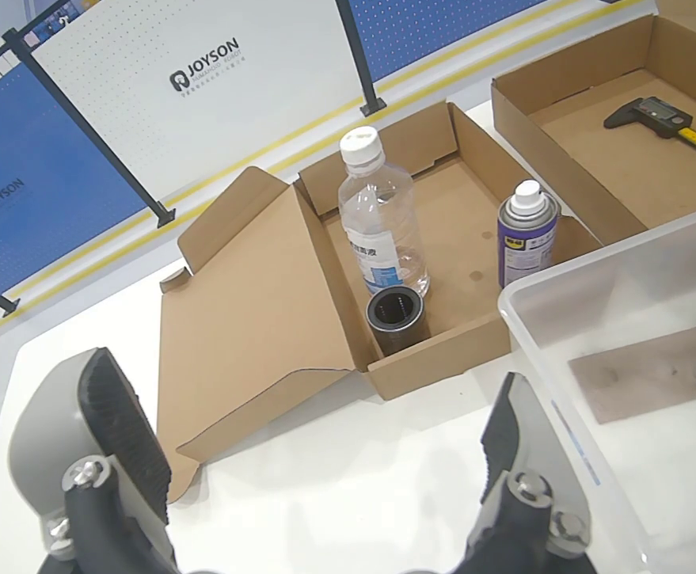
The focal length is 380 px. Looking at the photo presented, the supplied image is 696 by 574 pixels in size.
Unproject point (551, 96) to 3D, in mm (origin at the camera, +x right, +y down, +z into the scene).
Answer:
(260, -243, 542)

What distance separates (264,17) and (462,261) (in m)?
2.156

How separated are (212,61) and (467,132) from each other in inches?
81.76

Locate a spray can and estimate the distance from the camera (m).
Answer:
(525,230), 0.319 m

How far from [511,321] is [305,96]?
2.409m

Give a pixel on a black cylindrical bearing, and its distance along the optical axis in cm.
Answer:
(400,318), 35.4 cm

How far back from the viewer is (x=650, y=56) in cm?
52.5

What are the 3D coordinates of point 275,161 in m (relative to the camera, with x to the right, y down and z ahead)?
(-0.444, -0.763, 2.440)

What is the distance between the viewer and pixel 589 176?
37.5 centimetres

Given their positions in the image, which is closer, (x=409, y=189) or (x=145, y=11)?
(x=409, y=189)

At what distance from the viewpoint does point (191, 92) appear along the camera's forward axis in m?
2.169

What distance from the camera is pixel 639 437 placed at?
28.0 cm

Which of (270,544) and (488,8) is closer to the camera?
(270,544)

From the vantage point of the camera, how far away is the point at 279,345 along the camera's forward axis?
377 millimetres

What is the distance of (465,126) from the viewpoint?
0.495 metres

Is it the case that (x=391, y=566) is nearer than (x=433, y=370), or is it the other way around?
(x=391, y=566)

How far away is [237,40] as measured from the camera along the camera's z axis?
6.820ft

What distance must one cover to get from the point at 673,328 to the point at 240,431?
0.384m

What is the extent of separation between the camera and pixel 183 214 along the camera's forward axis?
2500mm

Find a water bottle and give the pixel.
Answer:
[382, 226]
